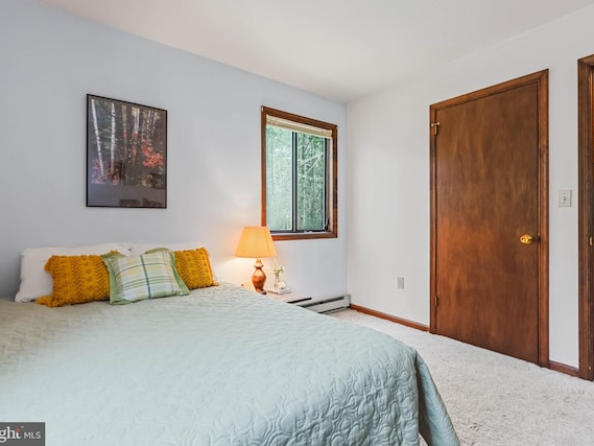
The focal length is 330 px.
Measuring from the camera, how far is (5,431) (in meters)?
0.77

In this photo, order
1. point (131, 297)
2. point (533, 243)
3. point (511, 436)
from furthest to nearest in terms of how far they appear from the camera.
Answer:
point (533, 243) → point (131, 297) → point (511, 436)

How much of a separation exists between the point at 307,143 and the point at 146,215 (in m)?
1.90

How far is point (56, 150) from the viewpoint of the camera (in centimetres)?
220

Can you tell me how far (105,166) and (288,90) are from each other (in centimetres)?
192

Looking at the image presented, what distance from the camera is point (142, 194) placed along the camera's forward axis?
8.23 feet

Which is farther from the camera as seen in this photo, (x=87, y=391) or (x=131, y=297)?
(x=131, y=297)

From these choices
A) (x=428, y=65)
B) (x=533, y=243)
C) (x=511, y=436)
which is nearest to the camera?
(x=511, y=436)

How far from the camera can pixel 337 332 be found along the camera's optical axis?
1357 mm

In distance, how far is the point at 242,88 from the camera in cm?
307

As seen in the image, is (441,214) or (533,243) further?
(441,214)

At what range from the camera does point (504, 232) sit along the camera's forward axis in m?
2.50

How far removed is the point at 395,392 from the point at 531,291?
1.87 m

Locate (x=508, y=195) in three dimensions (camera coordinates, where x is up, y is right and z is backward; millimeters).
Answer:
(211, 1645, -2471)

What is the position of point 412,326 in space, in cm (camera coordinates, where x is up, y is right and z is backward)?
(-102, 115, -318)

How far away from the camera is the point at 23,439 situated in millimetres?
734

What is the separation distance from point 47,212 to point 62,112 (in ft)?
2.21

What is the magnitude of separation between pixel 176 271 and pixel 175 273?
1.4 inches

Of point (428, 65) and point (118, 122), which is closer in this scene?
point (118, 122)

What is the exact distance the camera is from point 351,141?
3852 millimetres

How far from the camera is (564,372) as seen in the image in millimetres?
2191

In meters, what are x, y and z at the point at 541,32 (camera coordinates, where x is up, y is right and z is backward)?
(1.38, 1.77, -2.30)

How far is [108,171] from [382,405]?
2.30 m
